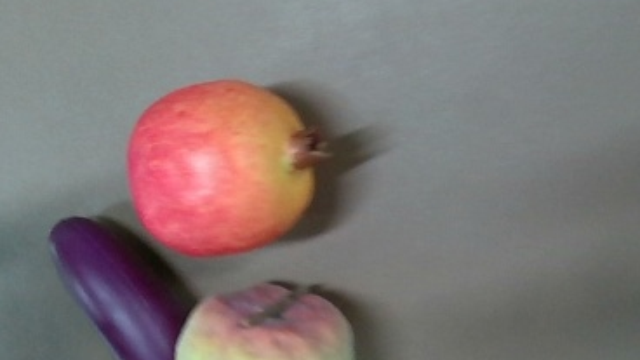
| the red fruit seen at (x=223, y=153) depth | 27.3 cm |
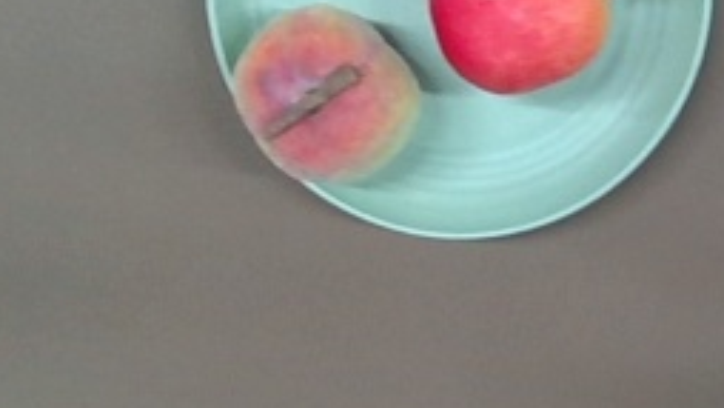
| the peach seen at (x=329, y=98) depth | 46.9 cm |
